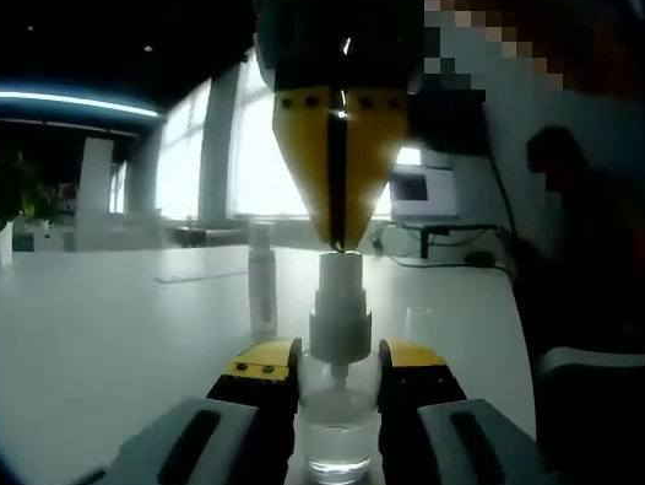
Prompt: So which is further, point column 426, row 318 or point column 233, row 127? Tell me briefly.
Response: It's point column 233, row 127.

Prompt: Compute the depth of point column 450, row 90 in camera coordinates. Measure in centimetres. Tell me briefly.
Response: 92.3 centimetres.

Prompt: Quick one: depth of point column 131, row 357 in centimetres? Tell me briefly.
Response: Roughly 16.6 centimetres.

